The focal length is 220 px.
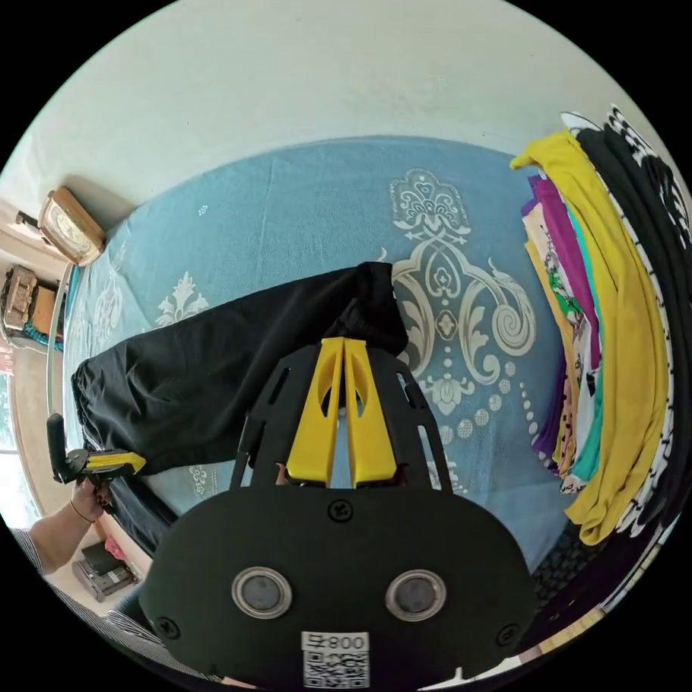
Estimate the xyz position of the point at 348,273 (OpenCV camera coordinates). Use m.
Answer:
(0.003, -0.086, 0.246)

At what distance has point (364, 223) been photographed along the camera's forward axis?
27.1cm

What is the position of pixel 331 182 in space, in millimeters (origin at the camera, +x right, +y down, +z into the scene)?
(-21, -262, 287)

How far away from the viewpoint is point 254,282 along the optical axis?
28.2 cm

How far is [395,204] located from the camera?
0.27 metres

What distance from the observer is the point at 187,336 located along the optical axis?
0.947ft

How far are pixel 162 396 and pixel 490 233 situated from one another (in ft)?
1.89

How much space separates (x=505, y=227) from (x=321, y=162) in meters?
0.32

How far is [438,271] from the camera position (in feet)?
0.83

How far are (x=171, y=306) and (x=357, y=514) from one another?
0.42 m

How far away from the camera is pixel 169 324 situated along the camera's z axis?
0.985 ft

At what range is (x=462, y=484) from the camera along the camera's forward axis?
216mm

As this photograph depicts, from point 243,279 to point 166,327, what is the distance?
6.99 inches

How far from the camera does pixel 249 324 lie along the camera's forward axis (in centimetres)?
27.4

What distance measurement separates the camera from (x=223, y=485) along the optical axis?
254 millimetres

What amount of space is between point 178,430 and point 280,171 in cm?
48.3

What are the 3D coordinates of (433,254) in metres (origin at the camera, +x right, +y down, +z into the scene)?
(0.115, -0.120, 0.255)

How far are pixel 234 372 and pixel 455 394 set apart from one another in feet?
0.94
